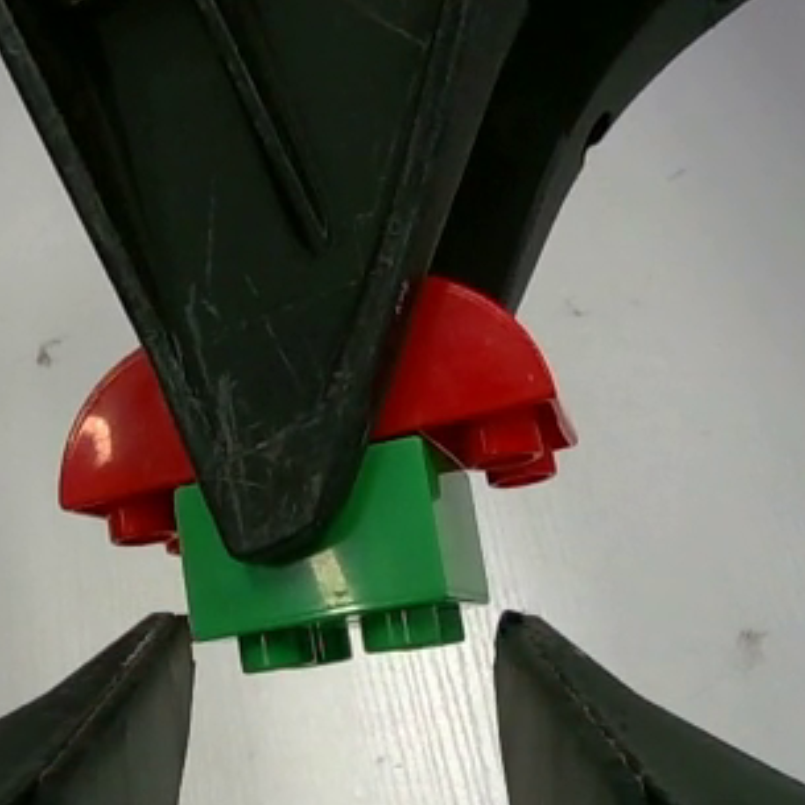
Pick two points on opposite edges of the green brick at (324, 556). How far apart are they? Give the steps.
Physical span ≈ 3.5 cm
Edges: (187, 578), (476, 533)
Apparent span = √((476 − 187)² + (578 − 533)²) = 292 px
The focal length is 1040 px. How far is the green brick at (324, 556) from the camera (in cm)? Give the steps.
Depth = focal length × physical span ÷ apparent span = 1040 × 3.5 ÷ 292 = 12.5 cm
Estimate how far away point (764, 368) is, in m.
0.544
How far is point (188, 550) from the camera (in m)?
0.123
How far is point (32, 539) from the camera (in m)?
0.454
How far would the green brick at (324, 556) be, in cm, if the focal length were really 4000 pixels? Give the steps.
Depth = focal length × physical span ÷ apparent span = 4000 × 3.5 ÷ 292 = 47.9 cm
